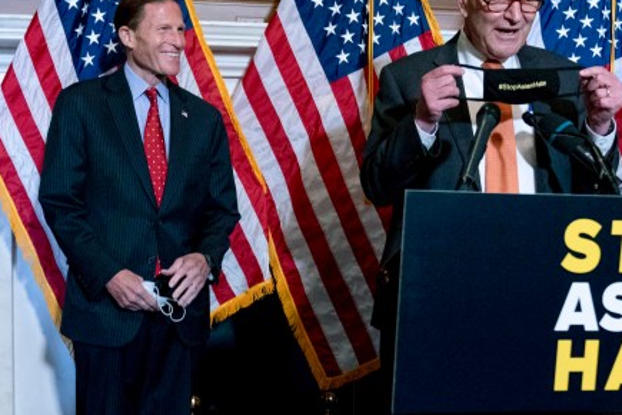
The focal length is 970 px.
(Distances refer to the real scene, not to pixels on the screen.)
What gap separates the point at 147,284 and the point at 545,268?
130 cm

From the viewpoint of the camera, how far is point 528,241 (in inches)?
57.8

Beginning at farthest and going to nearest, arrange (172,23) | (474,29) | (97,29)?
(97,29) → (172,23) → (474,29)

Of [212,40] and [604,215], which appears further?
[212,40]

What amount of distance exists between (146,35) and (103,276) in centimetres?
66

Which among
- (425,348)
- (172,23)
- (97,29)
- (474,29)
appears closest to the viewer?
(425,348)

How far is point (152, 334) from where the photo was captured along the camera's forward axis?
8.55ft

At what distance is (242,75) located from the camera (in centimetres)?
353

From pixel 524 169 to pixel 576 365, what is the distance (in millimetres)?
740

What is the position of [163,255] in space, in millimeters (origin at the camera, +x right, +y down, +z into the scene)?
(-400, 130, 2614)

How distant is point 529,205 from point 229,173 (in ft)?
4.75

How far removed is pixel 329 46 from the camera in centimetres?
332

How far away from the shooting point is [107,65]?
3.14 metres

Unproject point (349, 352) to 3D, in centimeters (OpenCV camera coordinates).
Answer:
(13, 49, 329)

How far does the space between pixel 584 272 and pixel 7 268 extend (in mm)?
2440

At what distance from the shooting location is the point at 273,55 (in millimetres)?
3319

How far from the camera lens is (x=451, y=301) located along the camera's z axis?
57.3 inches

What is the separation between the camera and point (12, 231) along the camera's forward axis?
11.0ft

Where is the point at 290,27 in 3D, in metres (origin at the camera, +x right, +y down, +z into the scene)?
(-0.07, -0.61, 3.33)

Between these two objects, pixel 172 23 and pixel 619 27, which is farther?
pixel 619 27

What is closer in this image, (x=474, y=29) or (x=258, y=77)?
(x=474, y=29)

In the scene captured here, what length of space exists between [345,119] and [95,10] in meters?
0.89

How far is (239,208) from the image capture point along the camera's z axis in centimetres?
322
